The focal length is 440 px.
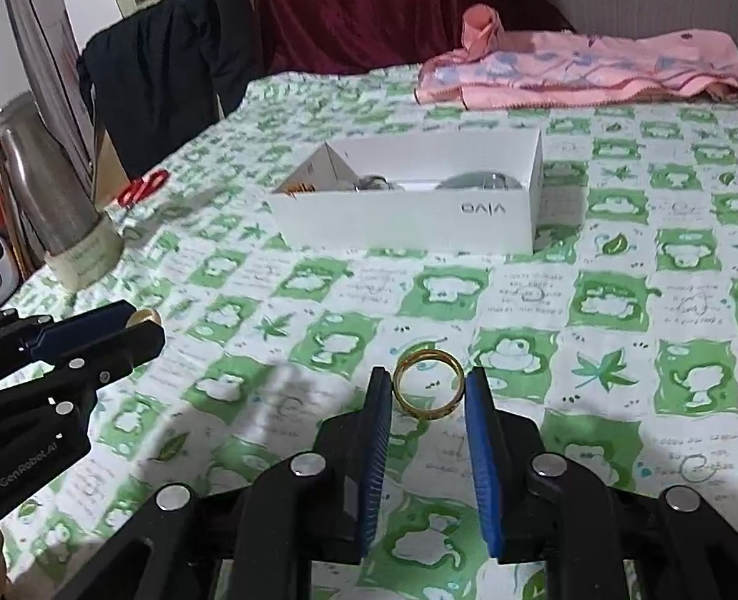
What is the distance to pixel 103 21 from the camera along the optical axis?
115.9 centimetres

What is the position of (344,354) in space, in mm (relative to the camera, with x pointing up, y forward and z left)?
(-29, 236, 14)

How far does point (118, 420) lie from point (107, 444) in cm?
1.8

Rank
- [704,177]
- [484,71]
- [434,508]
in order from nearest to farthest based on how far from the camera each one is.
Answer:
[434,508], [704,177], [484,71]

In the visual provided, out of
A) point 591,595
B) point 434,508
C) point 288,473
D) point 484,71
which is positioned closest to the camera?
point 591,595

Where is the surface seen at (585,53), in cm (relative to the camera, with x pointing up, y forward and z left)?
(37.6, 53.1, -32.0)

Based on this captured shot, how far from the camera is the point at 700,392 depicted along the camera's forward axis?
15.2 cm

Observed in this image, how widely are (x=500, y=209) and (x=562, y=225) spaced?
57mm

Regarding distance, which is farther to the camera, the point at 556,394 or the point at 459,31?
the point at 459,31

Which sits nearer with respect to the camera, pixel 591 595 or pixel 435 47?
pixel 591 595

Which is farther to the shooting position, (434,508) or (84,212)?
(84,212)

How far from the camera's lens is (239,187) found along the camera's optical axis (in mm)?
454

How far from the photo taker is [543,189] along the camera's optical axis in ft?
0.989

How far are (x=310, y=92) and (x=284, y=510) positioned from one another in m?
0.725

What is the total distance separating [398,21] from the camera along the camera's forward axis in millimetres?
617

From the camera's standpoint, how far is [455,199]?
0.820ft

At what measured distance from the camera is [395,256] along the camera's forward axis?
0.953ft

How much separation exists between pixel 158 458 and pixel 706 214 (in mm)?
372

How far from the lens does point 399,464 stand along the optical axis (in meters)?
0.179

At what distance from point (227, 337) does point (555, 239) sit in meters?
0.218

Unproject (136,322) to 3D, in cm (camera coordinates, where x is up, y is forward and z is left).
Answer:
(-1.2, 19.6, 11.6)

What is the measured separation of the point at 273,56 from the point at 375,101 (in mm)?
363

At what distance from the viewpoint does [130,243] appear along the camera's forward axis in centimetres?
42.3
